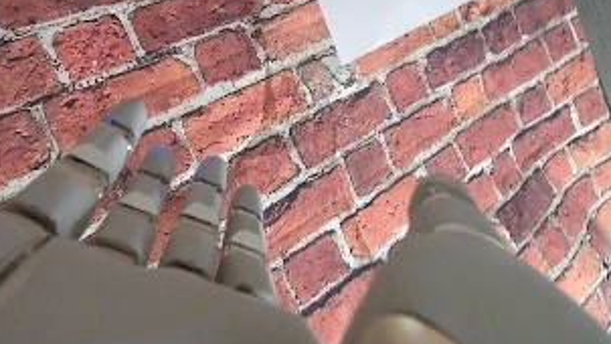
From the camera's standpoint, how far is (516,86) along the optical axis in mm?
900

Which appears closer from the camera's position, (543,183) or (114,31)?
(114,31)

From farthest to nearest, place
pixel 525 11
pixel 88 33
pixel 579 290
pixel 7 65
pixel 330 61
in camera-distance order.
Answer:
pixel 525 11 > pixel 579 290 > pixel 330 61 > pixel 88 33 > pixel 7 65

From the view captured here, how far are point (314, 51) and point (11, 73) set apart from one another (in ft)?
1.25

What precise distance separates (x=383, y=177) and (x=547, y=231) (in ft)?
1.18

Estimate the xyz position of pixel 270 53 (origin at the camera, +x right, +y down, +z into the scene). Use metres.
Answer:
(-0.050, -0.147, 0.601)

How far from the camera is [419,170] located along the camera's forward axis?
2.357 ft

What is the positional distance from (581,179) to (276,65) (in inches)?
26.99

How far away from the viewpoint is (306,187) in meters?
0.60

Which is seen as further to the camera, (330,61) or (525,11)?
(525,11)

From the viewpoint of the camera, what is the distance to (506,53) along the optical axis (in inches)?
35.36

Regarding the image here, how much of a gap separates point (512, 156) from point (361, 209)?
36.9 cm

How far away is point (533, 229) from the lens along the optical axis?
823 millimetres

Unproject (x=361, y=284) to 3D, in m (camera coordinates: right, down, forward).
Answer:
(0.070, 0.138, 0.623)

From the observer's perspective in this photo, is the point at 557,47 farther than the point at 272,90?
Yes

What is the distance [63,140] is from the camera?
1.515 ft

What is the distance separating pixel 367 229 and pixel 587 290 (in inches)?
18.24

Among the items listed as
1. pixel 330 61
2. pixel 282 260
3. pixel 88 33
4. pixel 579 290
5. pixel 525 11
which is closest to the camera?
pixel 88 33

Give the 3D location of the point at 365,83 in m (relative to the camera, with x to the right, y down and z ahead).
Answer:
(0.084, -0.121, 0.686)

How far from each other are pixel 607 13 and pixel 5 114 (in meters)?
2.05

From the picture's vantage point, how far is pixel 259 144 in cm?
57.7

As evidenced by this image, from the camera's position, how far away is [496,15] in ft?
2.94

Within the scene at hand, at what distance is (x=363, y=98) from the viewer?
0.68 metres
